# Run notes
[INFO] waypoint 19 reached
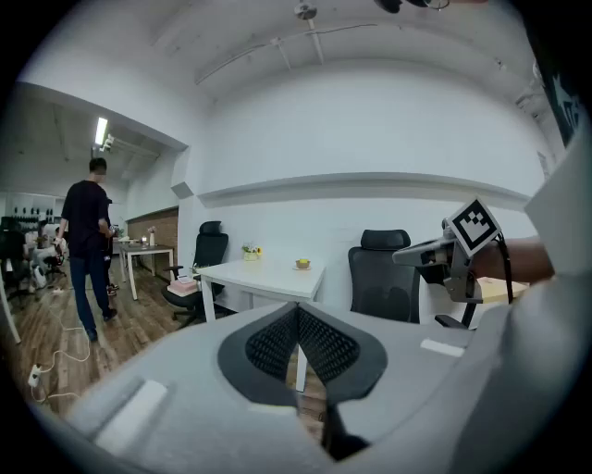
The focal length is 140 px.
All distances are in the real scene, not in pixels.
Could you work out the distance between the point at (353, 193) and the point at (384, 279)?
27.9 inches
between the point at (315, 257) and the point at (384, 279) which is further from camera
The point at (315, 257)
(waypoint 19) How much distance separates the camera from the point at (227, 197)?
59.7 inches
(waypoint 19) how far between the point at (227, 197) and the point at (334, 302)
62.3 inches
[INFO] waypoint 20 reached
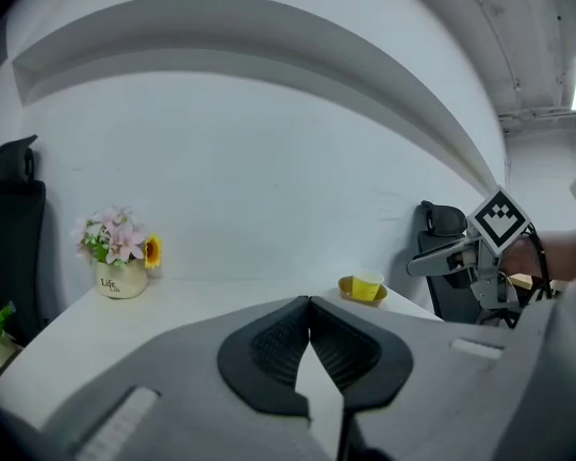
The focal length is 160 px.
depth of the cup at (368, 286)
12.6 inches
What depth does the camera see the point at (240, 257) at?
16.9 inches
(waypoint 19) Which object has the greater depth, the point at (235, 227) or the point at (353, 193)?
The point at (235, 227)
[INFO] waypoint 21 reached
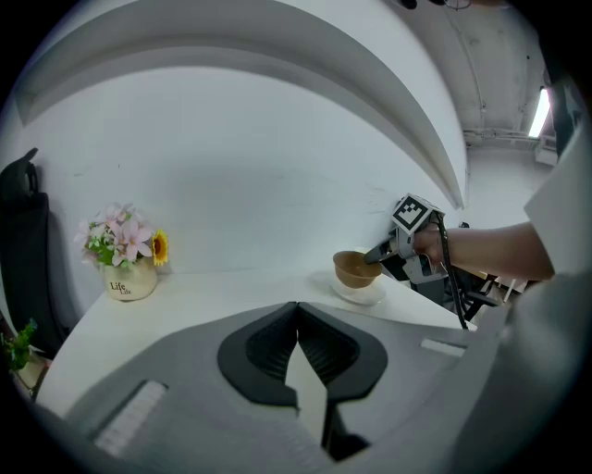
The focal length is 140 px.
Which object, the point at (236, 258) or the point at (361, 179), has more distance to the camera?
The point at (361, 179)
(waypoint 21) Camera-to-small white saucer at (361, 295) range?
12.3 inches
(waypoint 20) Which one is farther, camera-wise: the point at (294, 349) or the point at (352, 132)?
The point at (352, 132)
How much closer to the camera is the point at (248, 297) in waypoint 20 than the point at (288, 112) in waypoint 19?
29.8 inches
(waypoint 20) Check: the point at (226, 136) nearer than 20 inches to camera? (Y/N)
Y
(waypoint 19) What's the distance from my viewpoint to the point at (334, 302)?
44.8 inches
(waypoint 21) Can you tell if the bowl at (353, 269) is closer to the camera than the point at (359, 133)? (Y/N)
Y
